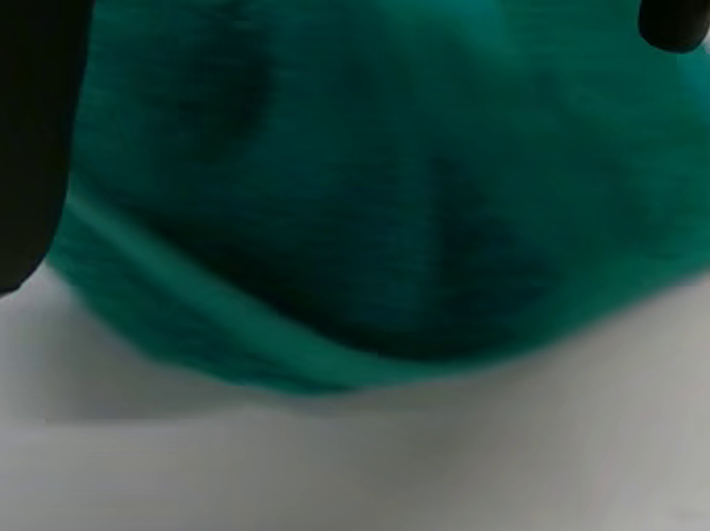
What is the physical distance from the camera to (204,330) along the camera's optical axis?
0.15 metres

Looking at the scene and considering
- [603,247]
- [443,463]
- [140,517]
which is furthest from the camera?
[603,247]

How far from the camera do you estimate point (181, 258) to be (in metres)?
0.15

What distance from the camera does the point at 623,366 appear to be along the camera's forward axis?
179mm

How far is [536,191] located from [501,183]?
0.033ft

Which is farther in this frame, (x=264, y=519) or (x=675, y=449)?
(x=675, y=449)

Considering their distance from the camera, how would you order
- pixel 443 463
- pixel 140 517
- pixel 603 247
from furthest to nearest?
1. pixel 603 247
2. pixel 443 463
3. pixel 140 517

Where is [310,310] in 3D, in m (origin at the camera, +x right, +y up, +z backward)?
(-0.008, -0.008, -0.156)

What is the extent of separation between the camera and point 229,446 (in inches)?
5.46

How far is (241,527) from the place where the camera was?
0.13 metres

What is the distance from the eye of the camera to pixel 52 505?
0.410ft

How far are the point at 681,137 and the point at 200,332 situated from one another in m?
0.15

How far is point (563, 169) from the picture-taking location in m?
0.20

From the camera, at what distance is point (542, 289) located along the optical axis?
0.587ft

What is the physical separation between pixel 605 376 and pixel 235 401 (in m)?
0.08

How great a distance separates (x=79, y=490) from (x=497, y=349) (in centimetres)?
8.3

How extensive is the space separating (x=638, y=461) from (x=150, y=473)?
0.10 m

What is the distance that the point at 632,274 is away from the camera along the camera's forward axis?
193mm

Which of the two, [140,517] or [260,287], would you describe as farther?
[260,287]

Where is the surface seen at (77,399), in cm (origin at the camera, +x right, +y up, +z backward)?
(-4.3, -2.1, -13.4)

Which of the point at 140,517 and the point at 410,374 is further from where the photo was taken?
the point at 410,374

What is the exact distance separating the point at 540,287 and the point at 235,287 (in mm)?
68

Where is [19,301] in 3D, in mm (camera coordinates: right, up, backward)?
(-54, -6, -139)
